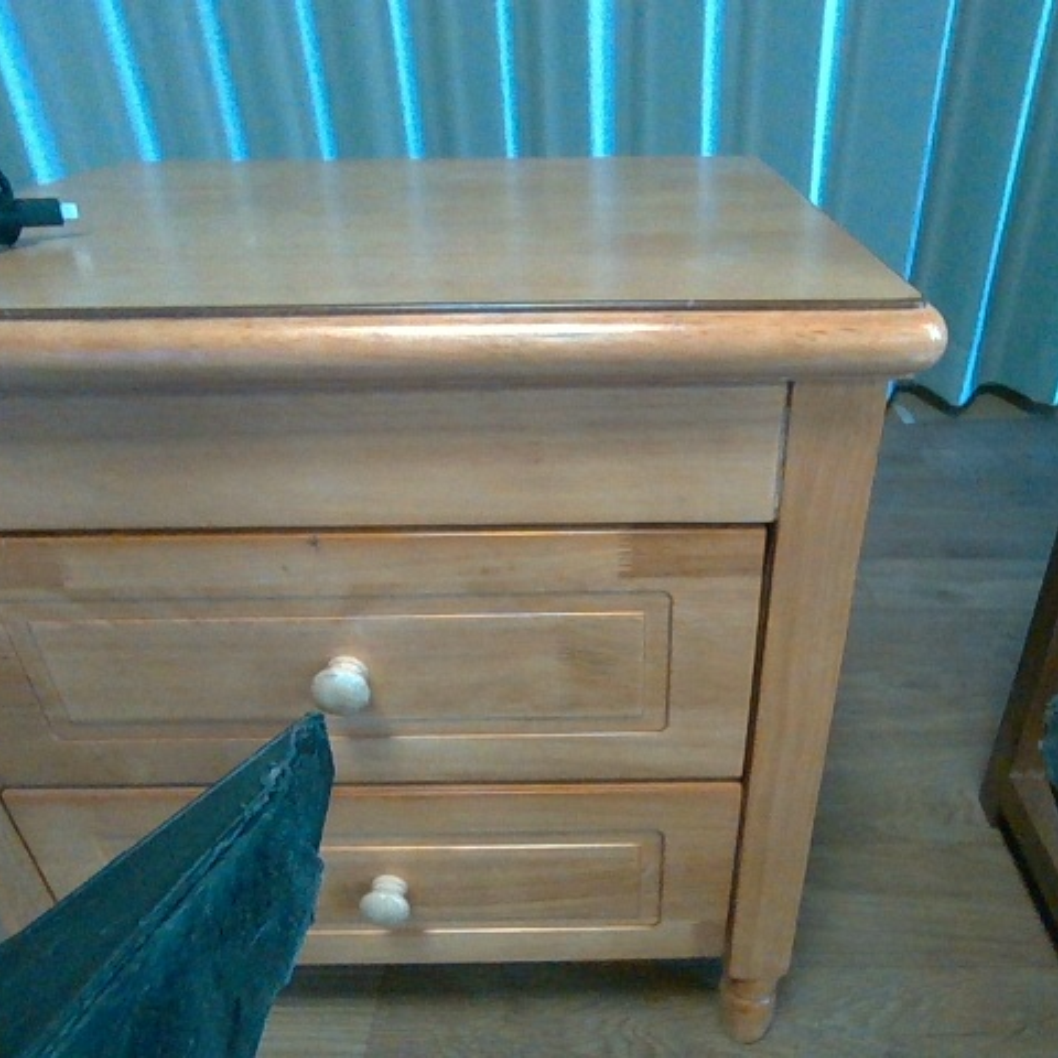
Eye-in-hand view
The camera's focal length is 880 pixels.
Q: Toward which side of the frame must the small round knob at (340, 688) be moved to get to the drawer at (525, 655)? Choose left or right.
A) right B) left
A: A) right
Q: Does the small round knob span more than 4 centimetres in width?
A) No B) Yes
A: A) No
